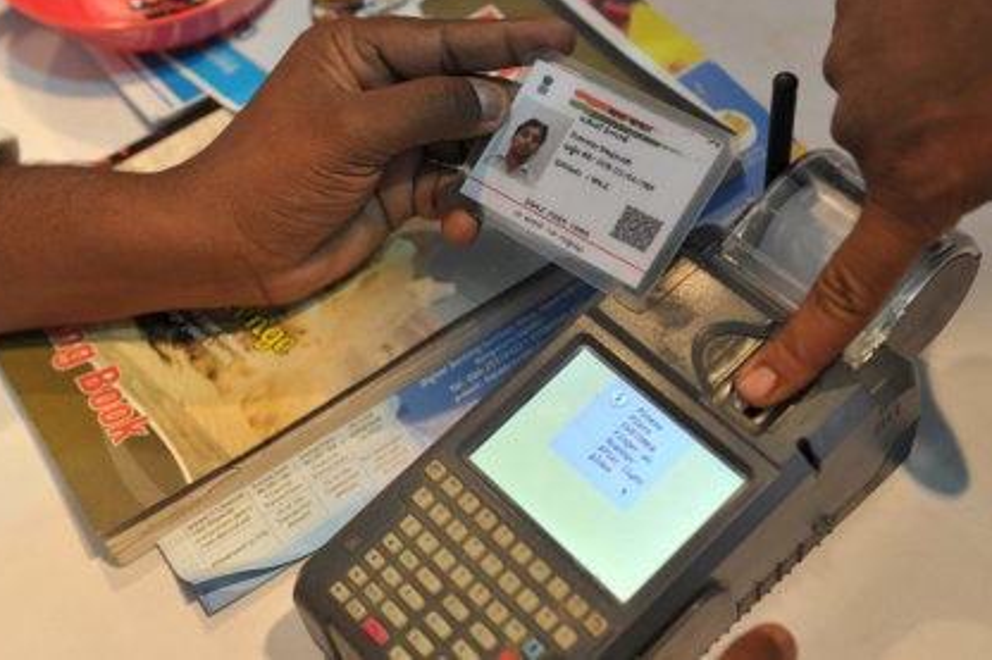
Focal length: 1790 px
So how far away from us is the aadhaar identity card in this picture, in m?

0.700 m

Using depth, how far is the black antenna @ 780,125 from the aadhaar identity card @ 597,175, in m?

0.073 m

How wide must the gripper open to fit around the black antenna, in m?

0.009 m

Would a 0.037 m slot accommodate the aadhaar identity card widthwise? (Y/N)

N

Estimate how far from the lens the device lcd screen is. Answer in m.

0.636 m

